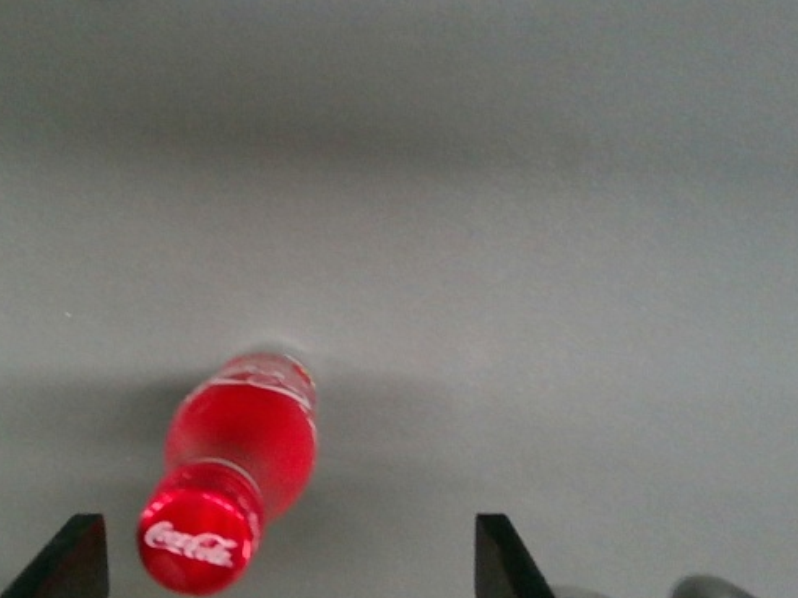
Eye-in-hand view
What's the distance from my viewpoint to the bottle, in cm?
14.9 cm

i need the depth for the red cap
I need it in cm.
13.4 cm

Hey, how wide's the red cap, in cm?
2.5 cm

